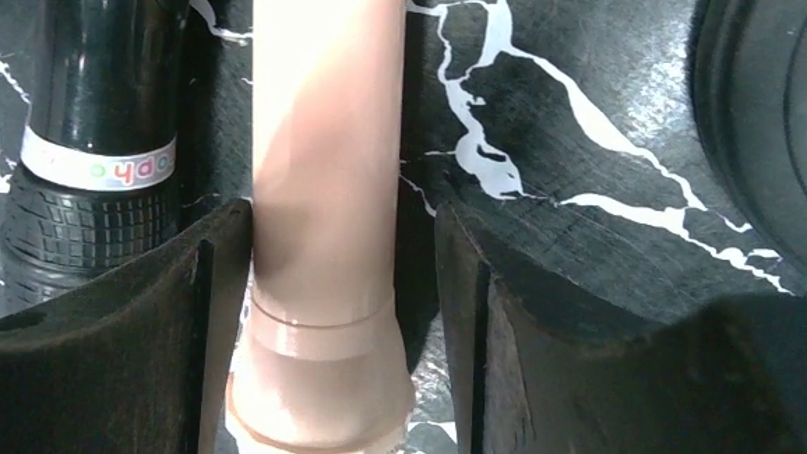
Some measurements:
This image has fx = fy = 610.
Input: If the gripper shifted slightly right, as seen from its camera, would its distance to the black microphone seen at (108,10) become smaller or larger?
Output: larger
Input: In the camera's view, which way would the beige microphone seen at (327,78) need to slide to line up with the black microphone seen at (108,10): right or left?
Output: left
